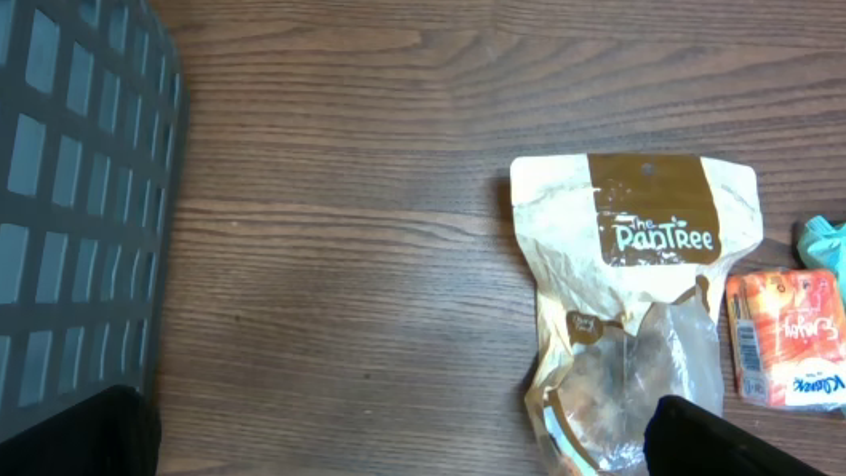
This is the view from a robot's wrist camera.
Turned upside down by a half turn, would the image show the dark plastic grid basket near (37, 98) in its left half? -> no
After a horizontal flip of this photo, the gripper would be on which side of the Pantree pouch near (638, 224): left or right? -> right
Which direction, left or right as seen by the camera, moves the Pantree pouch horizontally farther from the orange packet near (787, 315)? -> left
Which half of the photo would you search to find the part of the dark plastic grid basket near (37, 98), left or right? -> left
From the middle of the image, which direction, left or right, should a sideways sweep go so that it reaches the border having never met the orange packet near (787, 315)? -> left
